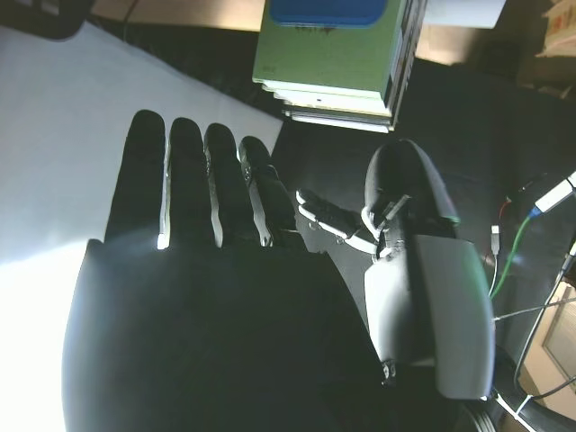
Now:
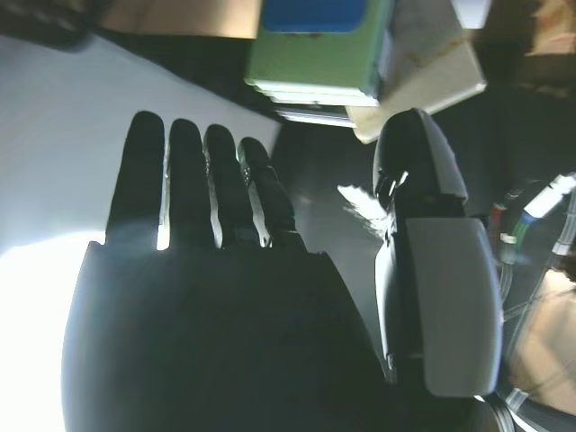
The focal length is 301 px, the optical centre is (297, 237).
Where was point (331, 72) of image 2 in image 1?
[344, 71]
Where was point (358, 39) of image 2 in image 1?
[375, 35]
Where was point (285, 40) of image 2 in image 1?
[295, 35]
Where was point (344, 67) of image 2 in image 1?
[358, 66]
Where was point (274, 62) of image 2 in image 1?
[282, 58]
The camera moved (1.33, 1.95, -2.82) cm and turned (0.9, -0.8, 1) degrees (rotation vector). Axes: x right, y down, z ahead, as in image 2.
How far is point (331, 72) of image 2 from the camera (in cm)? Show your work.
In image 1: (344, 71)
Lens distortion: small
With the camera's turn undone = (344, 71) rotated by (-0.9, 0.8, -1) degrees = (345, 76)
Parallax in x = 345 - 331 = 14 px
Pixels from centre = 345 - 297 = 48 px
Depth = (focal length * move right - pixels from centre * move ahead) / parallax = (301 * 1.33 - 48 * (-2.82)) / 14 = (400.33 - (-135.36)) / 14 = 535.69 / 14 = 38.3 cm
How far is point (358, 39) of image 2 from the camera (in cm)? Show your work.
In image 1: (375, 35)
Lens distortion: small
With the camera's turn undone = (375, 35) rotated by (-0.9, 0.8, -1) degrees = (375, 40)
Parallax in x = 375 - 358 = 17 px
Pixels from centre = 375 - 297 = 78 px
Depth = (focal length * move right - pixels from centre * move ahead) / parallax = (301 * 1.33 - 78 * (-2.82)) / 17 = (400.33 - (-219.96)) / 17 = 620.29 / 17 = 36.5 cm
